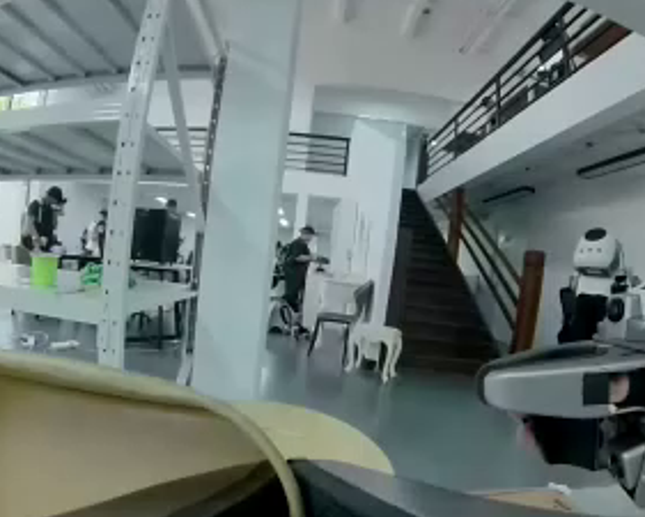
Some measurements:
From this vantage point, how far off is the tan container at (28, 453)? 10.0 centimetres
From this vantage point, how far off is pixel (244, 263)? 110.8 centimetres
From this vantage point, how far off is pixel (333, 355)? 353.0 centimetres
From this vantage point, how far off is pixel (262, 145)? 111.6 centimetres
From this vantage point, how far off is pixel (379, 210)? 349.3 centimetres
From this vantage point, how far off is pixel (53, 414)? 10.3 centimetres
